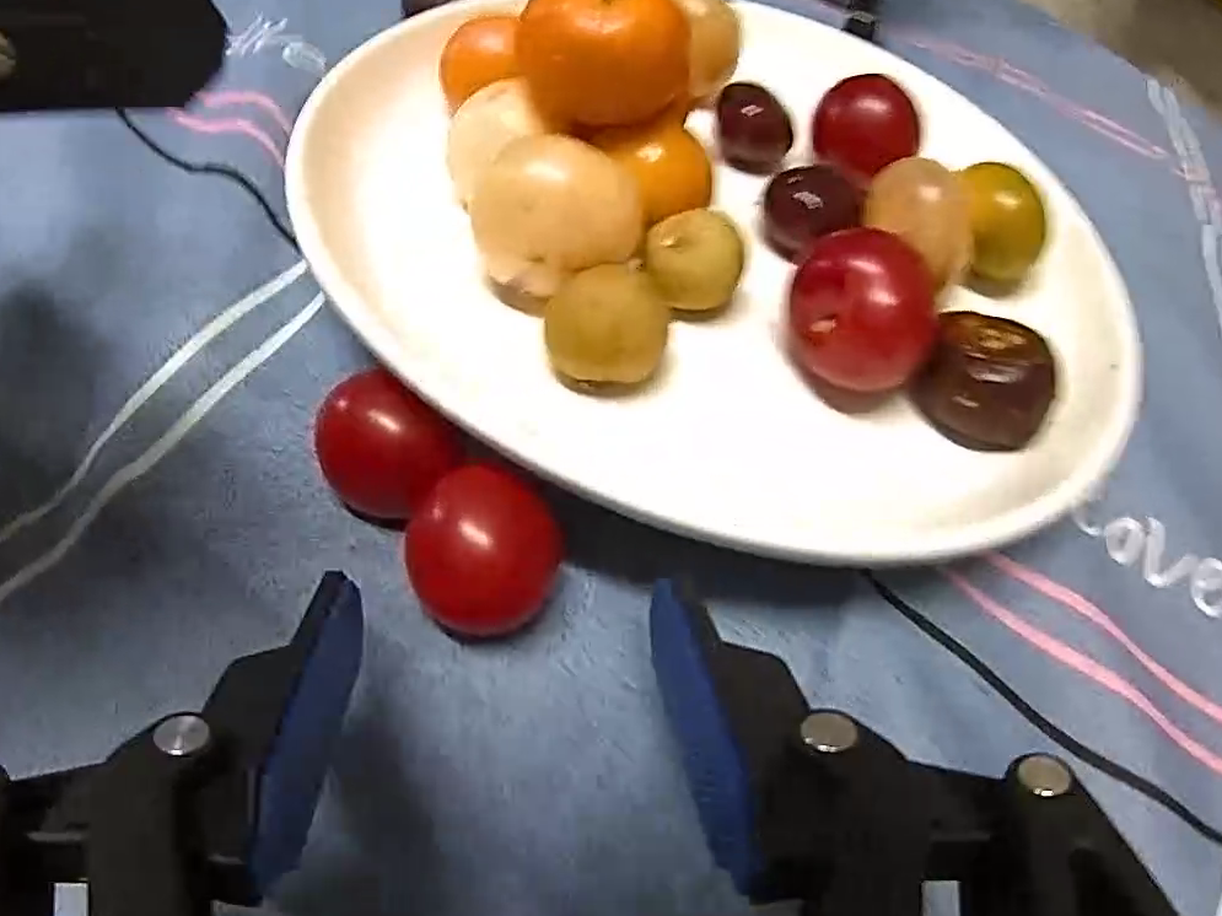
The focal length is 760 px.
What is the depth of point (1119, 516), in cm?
15.8
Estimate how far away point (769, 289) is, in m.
0.199
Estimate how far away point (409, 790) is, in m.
0.123
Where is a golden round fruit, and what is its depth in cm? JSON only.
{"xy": [611, 319], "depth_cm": 16.0}
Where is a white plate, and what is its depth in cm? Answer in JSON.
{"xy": [726, 452], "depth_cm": 16.4}
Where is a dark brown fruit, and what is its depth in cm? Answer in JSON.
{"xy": [985, 386], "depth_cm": 15.4}
